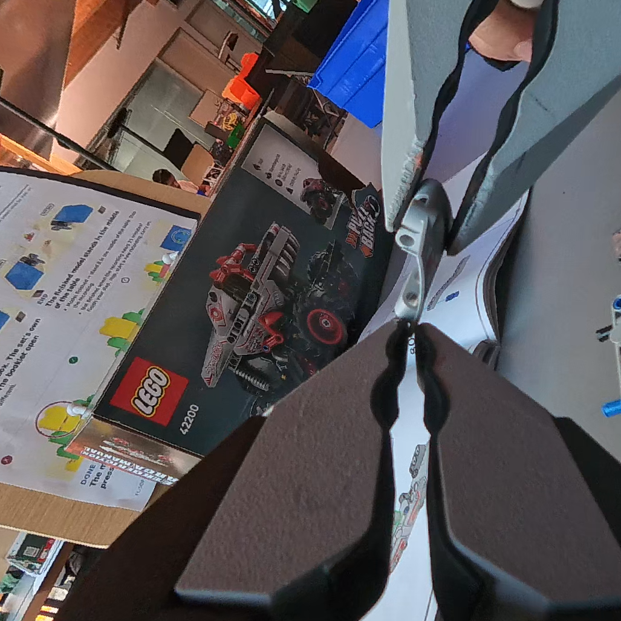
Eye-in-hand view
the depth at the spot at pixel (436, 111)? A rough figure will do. Looks like 5 inches.
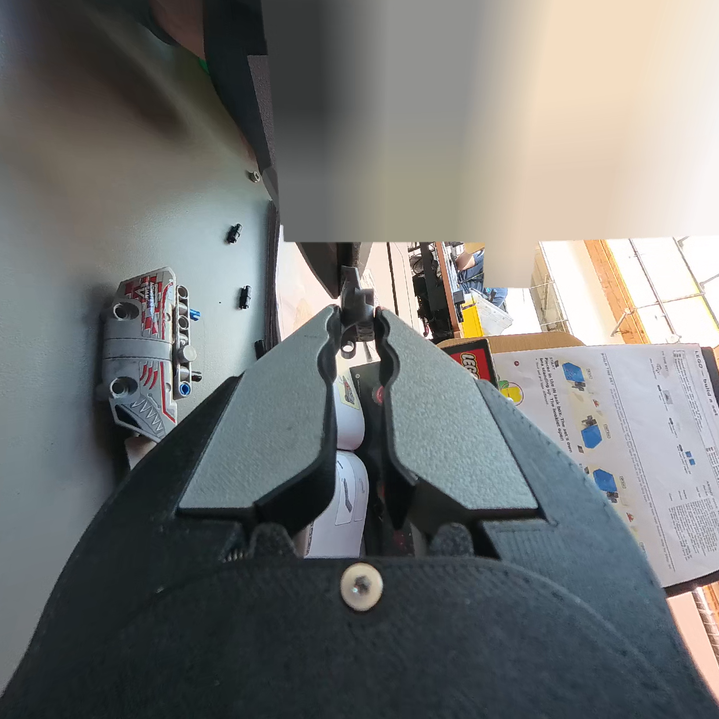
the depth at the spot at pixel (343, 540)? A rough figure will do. Looks like 11 inches.
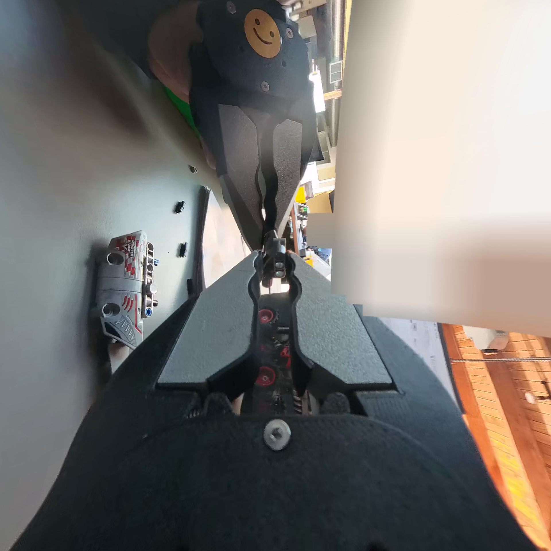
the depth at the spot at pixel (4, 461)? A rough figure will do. Looks like 4 inches.
